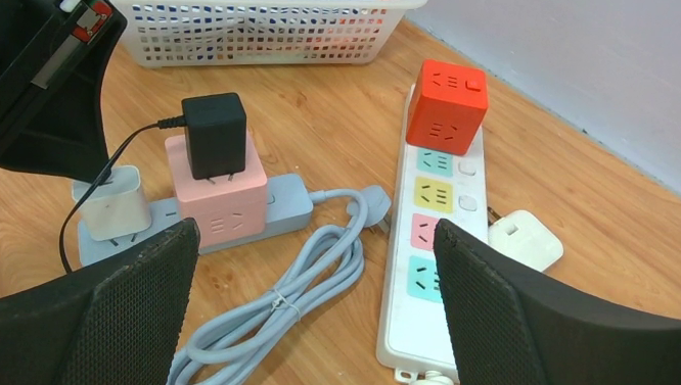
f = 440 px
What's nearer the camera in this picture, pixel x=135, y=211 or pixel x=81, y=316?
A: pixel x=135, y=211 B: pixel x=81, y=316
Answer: B
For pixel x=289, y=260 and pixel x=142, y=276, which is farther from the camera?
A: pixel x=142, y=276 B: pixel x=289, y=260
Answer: B
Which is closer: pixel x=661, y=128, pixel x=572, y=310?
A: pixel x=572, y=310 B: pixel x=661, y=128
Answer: A
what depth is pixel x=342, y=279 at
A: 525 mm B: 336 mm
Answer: B
